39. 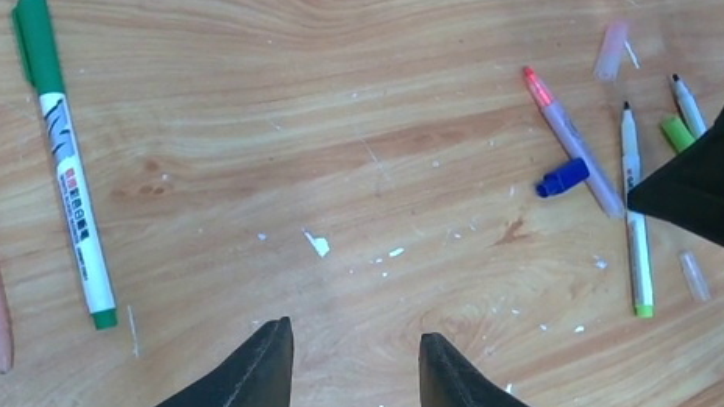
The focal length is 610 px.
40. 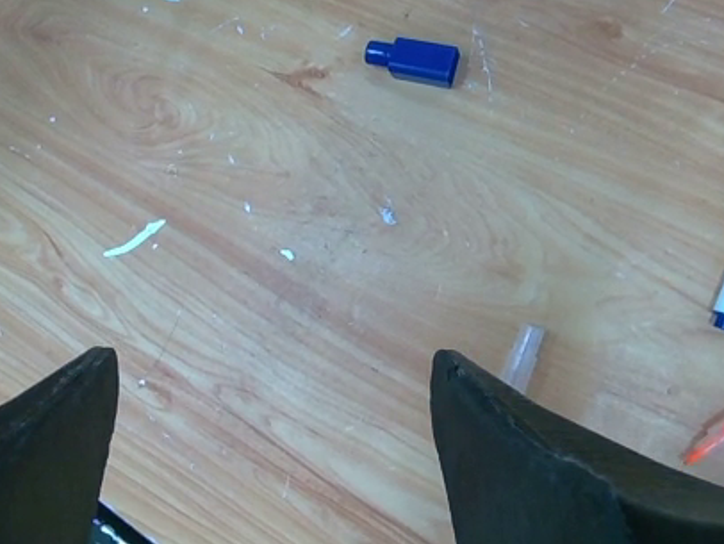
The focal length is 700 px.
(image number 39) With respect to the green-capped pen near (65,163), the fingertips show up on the right side of the frame.
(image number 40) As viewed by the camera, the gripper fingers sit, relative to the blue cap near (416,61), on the left.
